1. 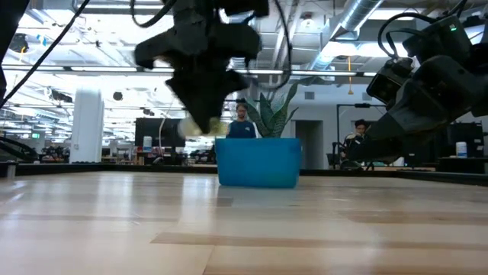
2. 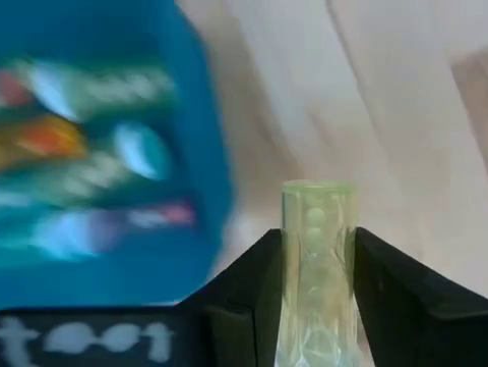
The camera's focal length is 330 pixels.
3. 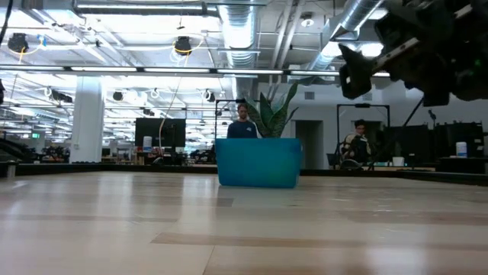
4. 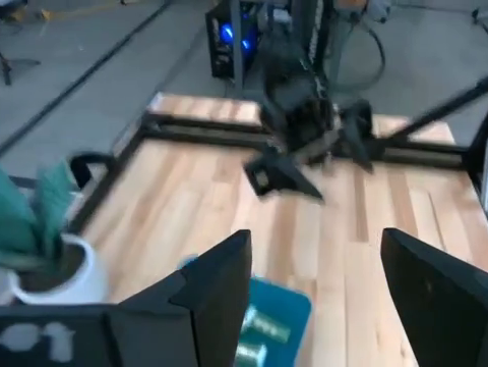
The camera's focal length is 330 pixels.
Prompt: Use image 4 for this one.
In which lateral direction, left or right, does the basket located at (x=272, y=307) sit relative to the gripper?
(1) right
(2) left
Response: (2)

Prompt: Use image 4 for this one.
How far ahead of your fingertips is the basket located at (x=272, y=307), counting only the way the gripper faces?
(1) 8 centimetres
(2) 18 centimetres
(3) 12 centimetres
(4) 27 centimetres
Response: (4)

